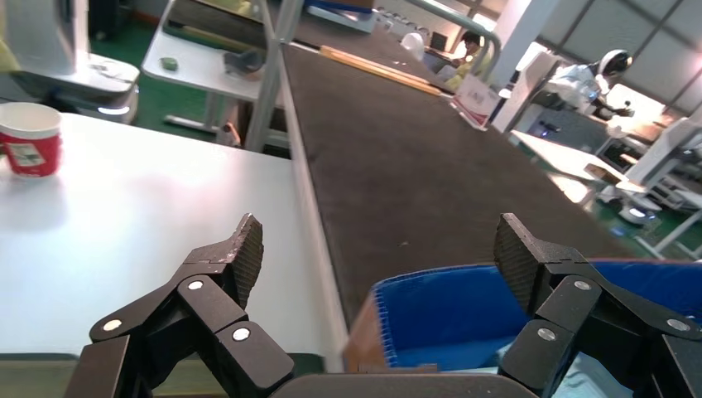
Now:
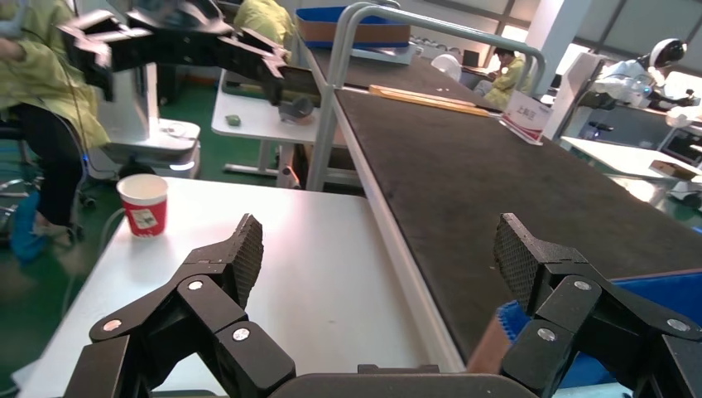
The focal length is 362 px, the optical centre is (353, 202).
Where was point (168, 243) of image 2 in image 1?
[60, 187]
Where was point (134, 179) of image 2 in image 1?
[15, 106]
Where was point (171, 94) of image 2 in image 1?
[111, 28]
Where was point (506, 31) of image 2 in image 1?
[476, 19]
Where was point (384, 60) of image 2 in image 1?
[345, 25]
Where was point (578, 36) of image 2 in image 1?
[541, 37]
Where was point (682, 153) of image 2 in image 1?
[614, 161]
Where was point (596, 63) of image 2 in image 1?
[552, 63]
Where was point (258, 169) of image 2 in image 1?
[203, 125]
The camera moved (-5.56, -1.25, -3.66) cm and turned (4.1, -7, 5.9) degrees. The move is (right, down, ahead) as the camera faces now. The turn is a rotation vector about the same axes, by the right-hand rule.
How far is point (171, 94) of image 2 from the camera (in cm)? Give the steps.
Same point in image 1: (111, 28)
Lens distortion: small
Without the rotation = (111, 28) rotated by (-4.1, 7, -5.9) degrees = (163, 91)
Disparity in x = 163 - 171 = -8 px, too small to triangulate
Depth by eye ≈ 288.3 cm
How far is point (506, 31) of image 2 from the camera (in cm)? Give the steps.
Same point in image 1: (476, 19)
Lens distortion: small
Without the rotation = (476, 19) rotated by (-4.1, 7, -5.9) degrees = (503, 29)
Disparity in x = 503 - 506 = -3 px, too small to triangulate
Depth by eye ≈ 444.6 cm
